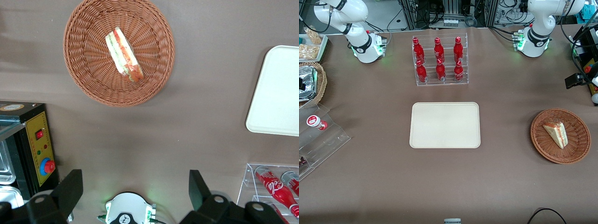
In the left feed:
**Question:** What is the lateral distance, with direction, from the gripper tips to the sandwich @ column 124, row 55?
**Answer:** Left 49 millimeters

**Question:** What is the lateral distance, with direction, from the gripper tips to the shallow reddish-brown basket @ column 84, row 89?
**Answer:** Left 173 millimeters

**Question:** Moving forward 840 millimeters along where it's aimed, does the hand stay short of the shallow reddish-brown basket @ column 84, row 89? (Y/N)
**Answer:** N

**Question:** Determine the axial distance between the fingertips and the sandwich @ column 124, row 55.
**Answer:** 299 millimeters

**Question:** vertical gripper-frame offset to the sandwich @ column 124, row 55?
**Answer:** Up 147 millimeters

